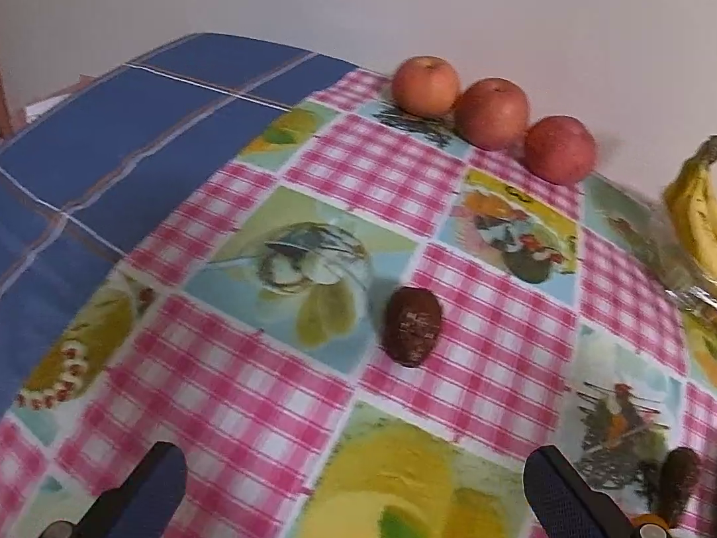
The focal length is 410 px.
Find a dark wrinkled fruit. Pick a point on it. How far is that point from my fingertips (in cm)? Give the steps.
Where the fingertips would meet: at (350, 431), depth ~ 13.1 cm
Dark wrinkled fruit: at (409, 333), depth ~ 21.3 cm
Forward = object depth - fingertip depth = 21.3 - 13.1 = 8.2 cm
Right of the fingertips ~ 3.1 cm
Down from the fingertips ~ -3.0 cm
Distance = sqrt(forward**2 + right**2 + down**2) = sqrt(8.2**2 + 3.1**2 + (-3.0)**2) = 9.3 cm
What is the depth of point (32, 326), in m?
0.200
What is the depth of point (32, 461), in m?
0.160
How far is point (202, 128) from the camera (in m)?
0.323
